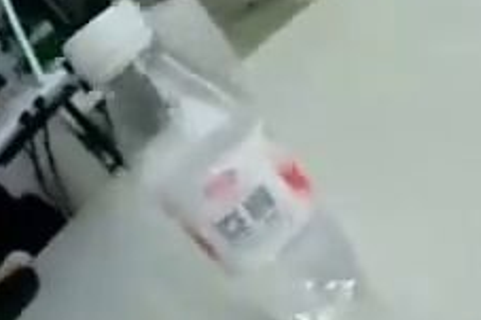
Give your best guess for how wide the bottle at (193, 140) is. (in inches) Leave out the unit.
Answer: 1.9
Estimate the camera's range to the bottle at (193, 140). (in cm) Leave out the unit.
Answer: 15.6
